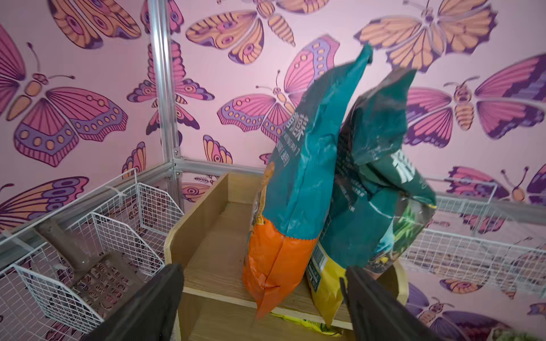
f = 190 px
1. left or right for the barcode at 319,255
right
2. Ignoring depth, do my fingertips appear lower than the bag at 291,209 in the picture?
yes
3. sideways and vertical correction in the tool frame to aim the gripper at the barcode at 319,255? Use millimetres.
75 to the right, 130 down
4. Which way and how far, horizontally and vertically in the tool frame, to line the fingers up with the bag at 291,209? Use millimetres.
29 to the right, 43 down
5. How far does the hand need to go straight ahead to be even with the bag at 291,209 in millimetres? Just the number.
103
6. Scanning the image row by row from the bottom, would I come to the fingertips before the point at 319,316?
no
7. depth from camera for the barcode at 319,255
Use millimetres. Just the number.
260
